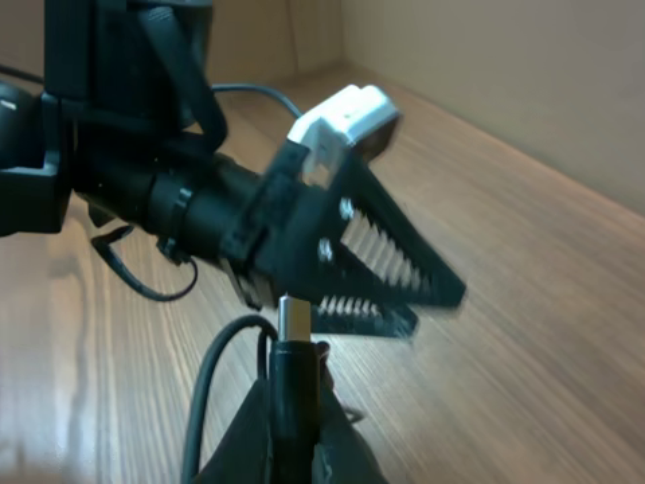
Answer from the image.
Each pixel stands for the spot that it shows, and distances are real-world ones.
| dist the spot at 112,90 to the spot at 204,45 | 0.048 m |
| distance from camera to the spot at 163,231 | 0.216 m |
| depth gap the spot at 423,156 vs the spot at 450,452 | 0.293 m |
| deeper object, the spot at 356,74 vs the spot at 112,90 | The spot at 356,74 |
| the spot at 585,196 distance from viewpoint | 0.540 m |
| camera range to the spot at 204,45 | 0.202 m |
| measured distance the spot at 450,452 to the spot at 356,74 | 0.718 m |
